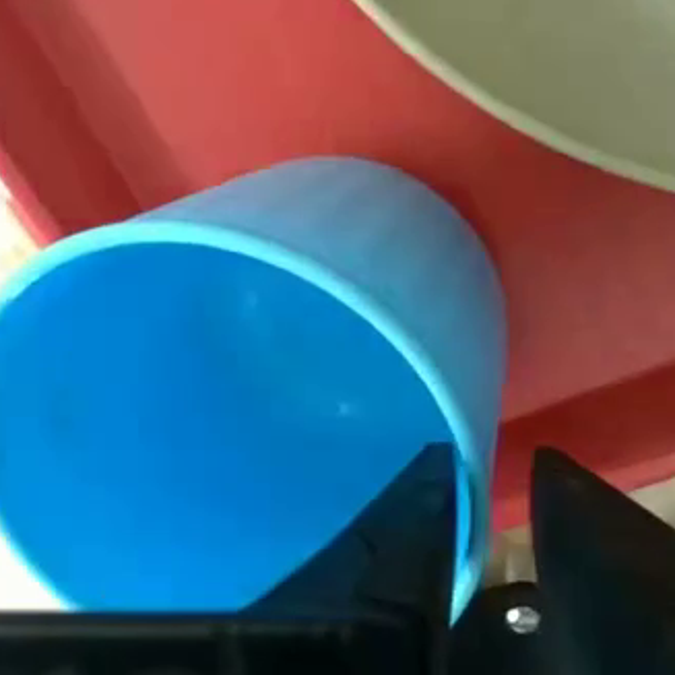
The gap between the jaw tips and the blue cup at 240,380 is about 8.0 cm.
